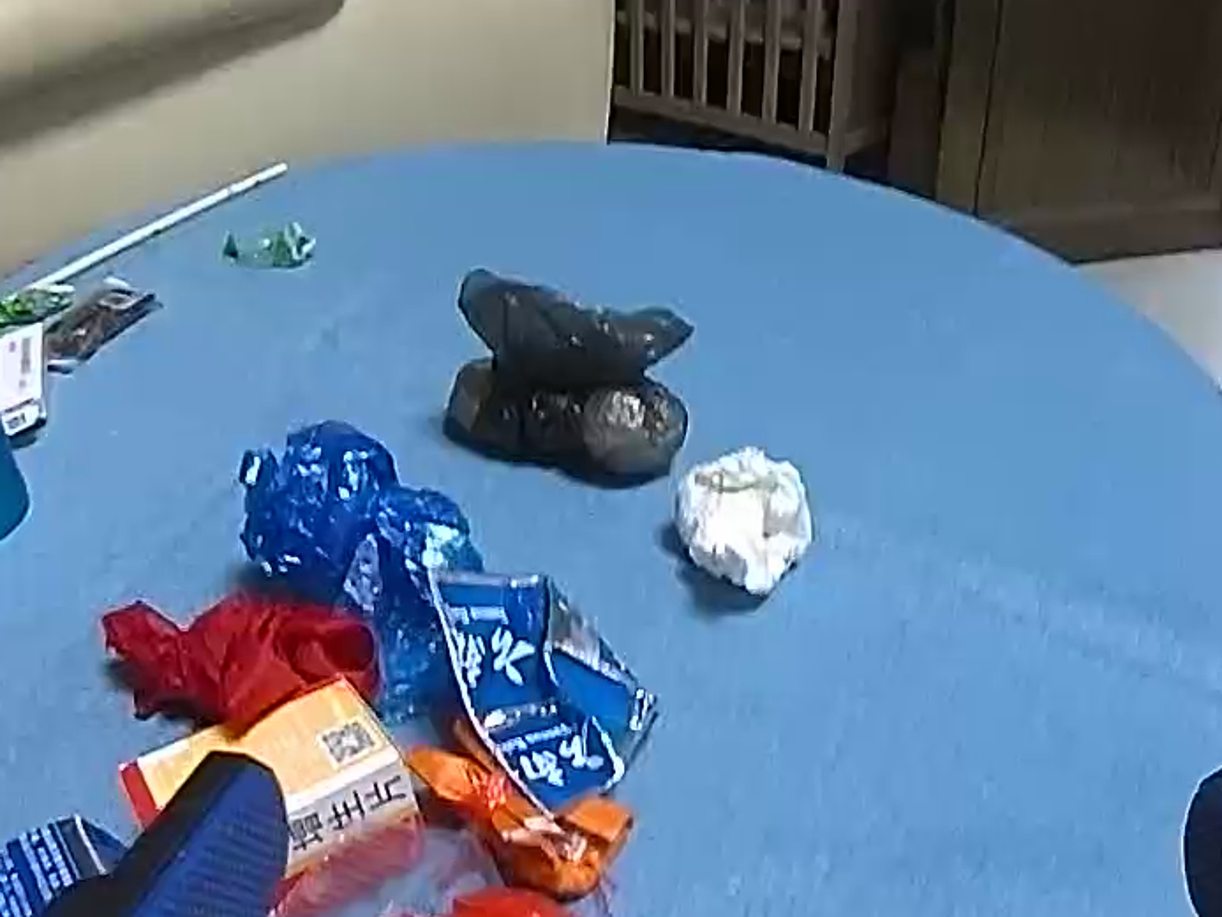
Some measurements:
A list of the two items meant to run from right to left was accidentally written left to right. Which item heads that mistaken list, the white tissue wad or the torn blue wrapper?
The torn blue wrapper.

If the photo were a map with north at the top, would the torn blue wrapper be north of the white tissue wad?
No.

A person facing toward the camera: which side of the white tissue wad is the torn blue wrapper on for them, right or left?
Right.

